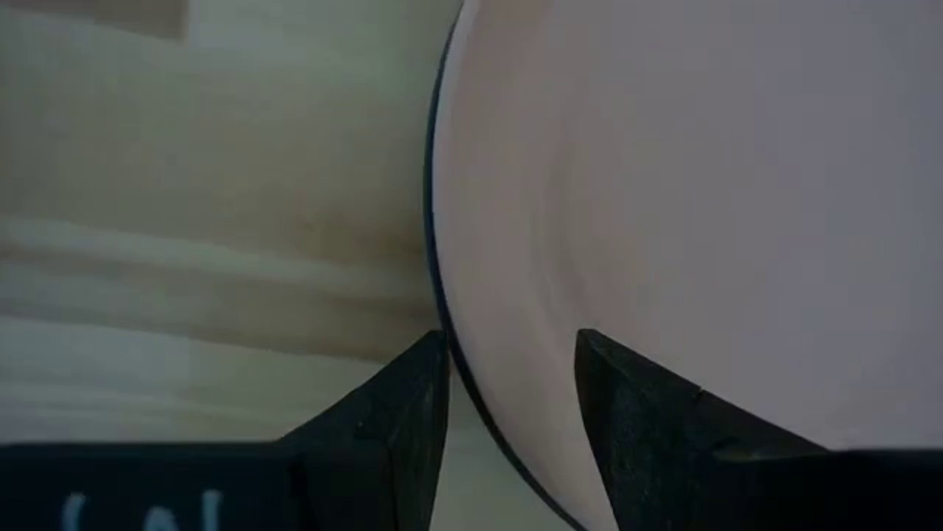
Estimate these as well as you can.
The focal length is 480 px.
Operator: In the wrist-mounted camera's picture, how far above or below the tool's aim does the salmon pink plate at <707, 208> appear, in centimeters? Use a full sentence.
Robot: In the gripper frame, the vertical correction needed to align with the salmon pink plate at <707, 208> is 2.5 centimeters up.
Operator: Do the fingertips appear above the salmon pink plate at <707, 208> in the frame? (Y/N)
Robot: N.
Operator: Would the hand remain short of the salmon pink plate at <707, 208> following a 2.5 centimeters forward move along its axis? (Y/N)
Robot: Y
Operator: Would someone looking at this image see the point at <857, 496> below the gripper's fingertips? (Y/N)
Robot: Y.
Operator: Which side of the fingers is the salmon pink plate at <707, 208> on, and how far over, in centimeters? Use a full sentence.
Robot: To be in line with the salmon pink plate at <707, 208>, the fingertips should slide 5.8 centimeters right.
